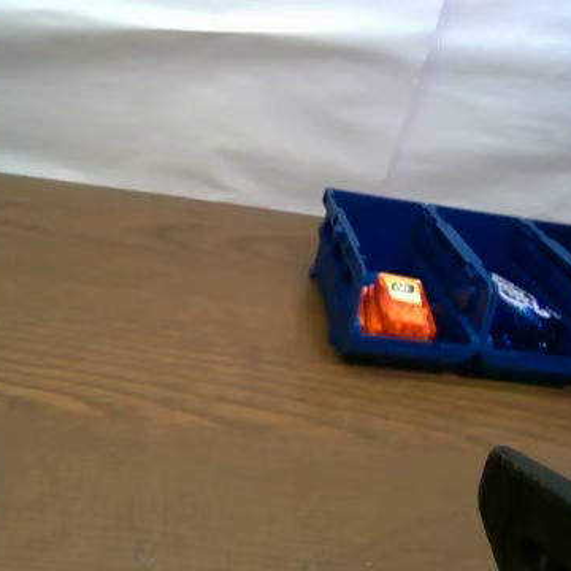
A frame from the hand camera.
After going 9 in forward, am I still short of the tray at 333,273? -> yep
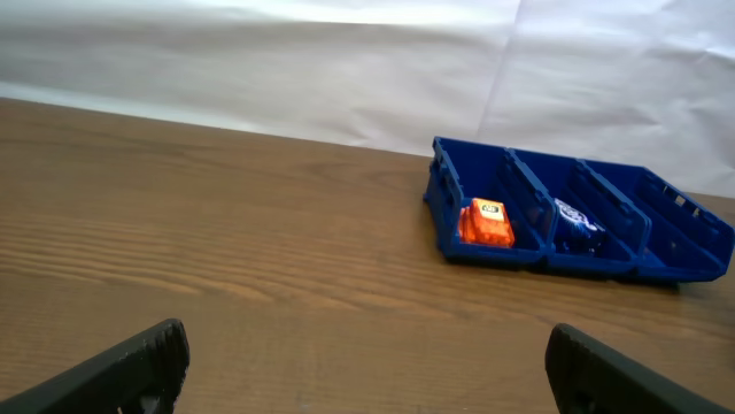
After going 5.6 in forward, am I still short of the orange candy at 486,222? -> yep
